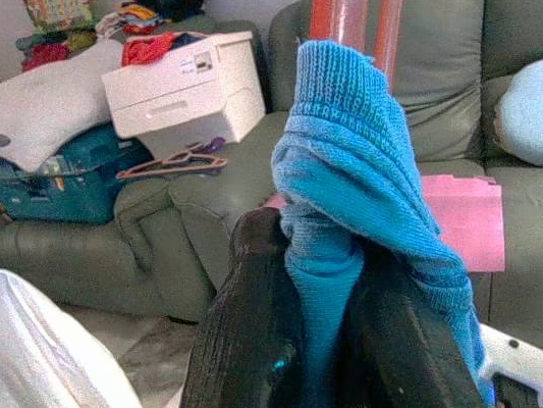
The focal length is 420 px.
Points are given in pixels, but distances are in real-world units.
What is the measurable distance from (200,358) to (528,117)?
3.900 ft

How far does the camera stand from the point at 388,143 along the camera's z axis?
0.222ft

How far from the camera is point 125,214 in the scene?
112.4cm

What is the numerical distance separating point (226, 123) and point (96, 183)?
40.1cm

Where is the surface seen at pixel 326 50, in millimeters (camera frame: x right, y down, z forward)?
(9, -25, 67)

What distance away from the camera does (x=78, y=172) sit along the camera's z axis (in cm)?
113.4

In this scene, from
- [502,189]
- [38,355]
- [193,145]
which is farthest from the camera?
[193,145]

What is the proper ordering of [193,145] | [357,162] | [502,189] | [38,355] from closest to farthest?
[357,162]
[38,355]
[502,189]
[193,145]

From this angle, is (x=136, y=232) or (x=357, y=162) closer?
(x=357, y=162)

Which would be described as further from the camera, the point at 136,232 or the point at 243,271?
the point at 136,232

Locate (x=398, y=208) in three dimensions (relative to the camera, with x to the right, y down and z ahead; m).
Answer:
(0.021, 0.001, 0.066)

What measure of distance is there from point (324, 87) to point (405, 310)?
3.7 cm

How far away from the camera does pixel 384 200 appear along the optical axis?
0.216 feet

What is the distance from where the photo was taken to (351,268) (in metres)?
0.067

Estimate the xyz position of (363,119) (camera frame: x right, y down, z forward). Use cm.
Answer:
(1.5, -1.4, 6.7)

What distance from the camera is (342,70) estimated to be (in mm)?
66

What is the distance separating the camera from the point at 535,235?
2.575 feet

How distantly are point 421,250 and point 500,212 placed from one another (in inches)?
36.14

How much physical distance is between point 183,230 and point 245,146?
11.25 inches

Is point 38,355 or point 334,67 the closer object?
point 334,67

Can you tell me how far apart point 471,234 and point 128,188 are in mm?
853

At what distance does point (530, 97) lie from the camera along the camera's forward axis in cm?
102.0

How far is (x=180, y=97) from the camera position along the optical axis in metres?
1.111
